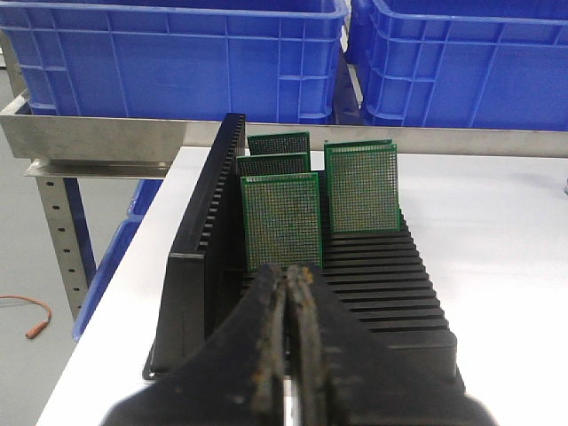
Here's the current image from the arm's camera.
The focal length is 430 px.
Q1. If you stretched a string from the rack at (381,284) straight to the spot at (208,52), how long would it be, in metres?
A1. 0.365 metres.

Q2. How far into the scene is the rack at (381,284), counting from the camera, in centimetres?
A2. 32.3 centimetres.

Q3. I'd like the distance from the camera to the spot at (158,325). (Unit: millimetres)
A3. 267 millimetres.

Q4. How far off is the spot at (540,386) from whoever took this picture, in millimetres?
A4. 288 millimetres.

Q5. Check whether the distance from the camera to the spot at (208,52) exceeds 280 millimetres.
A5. Yes.

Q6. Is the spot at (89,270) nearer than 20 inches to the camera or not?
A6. No.

